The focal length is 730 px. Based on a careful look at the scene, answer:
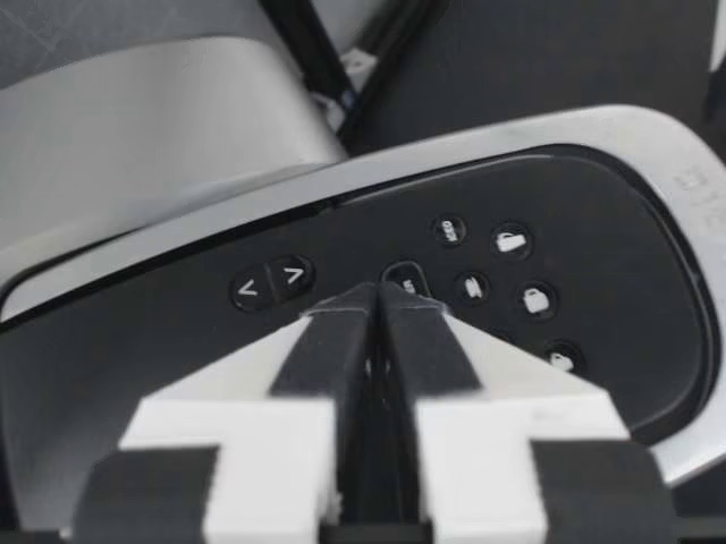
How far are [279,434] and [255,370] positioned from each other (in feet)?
0.053

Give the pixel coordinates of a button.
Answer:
[399,278]

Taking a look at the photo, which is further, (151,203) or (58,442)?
(151,203)

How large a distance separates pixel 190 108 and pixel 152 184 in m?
0.028

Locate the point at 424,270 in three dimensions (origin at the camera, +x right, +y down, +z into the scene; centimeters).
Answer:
(1.0, 0.1, 18.2)

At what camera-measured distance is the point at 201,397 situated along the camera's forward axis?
6.9 centimetres

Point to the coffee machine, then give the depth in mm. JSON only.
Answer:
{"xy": [160, 126], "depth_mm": 222}

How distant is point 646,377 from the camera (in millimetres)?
173

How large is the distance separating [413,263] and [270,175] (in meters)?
0.057

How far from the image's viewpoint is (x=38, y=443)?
173 millimetres

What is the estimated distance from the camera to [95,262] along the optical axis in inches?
7.65

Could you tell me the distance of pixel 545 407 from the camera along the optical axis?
0.219ft

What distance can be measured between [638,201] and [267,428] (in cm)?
14.8

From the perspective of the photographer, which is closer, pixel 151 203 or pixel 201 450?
pixel 201 450

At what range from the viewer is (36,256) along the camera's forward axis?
21.2 centimetres

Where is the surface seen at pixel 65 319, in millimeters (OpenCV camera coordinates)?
(-82, 13, 185)

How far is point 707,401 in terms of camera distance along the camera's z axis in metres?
0.176

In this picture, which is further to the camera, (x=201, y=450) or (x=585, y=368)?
(x=585, y=368)

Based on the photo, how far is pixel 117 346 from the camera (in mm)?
181
